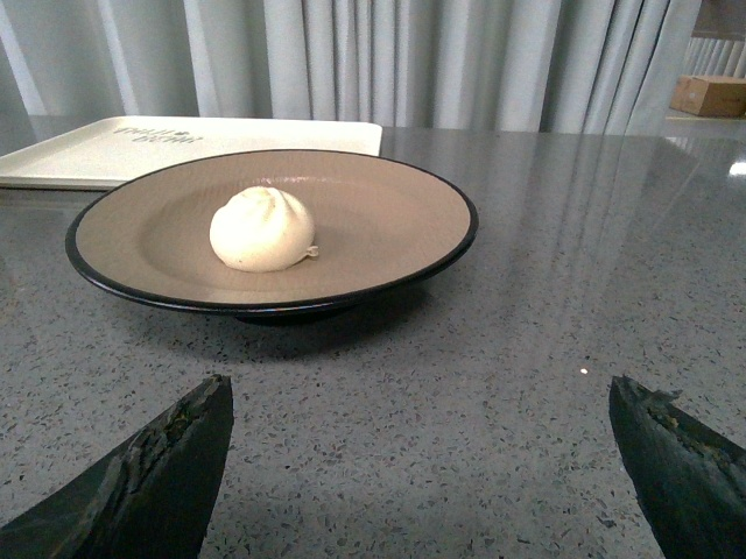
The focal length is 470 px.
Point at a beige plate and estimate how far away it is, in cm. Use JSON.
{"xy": [385, 214], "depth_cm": 30.9}
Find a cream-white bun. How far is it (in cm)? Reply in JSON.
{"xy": [262, 228], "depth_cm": 23.5}
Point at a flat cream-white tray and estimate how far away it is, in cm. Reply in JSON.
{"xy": [70, 153], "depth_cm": 53.8}
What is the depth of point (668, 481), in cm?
8.2
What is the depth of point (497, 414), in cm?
19.5
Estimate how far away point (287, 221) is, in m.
0.241
